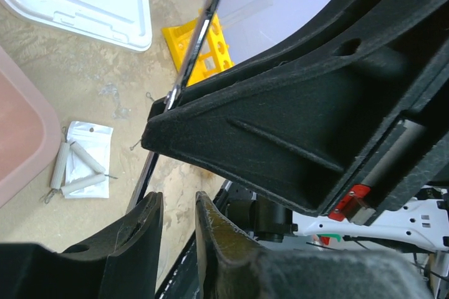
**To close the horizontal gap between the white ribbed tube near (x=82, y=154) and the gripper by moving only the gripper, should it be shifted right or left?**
Left.

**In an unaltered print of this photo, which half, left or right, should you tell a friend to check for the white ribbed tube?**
Left.

